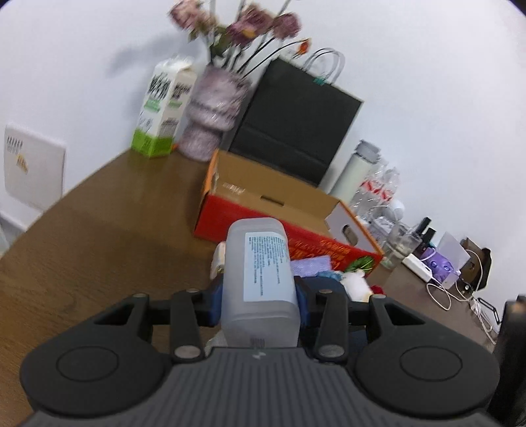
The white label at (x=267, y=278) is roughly 25 mm across.
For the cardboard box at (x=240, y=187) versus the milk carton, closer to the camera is the milk carton.
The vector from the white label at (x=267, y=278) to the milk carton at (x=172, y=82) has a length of 444 mm.
